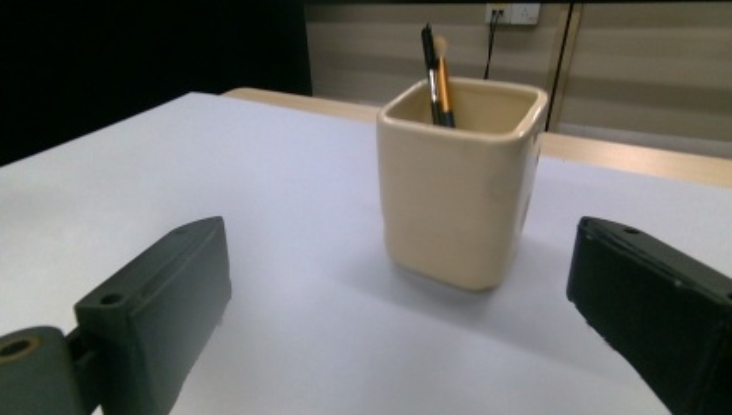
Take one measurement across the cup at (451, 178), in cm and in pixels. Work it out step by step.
Physical span ≈ 13.3 cm
Endpoints: (436, 279), (467, 77)
Apparent span = √((467 - 436)² + (279 - 77)²) = 204 px
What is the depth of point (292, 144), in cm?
44.6
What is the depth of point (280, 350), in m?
0.219
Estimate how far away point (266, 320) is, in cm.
23.7
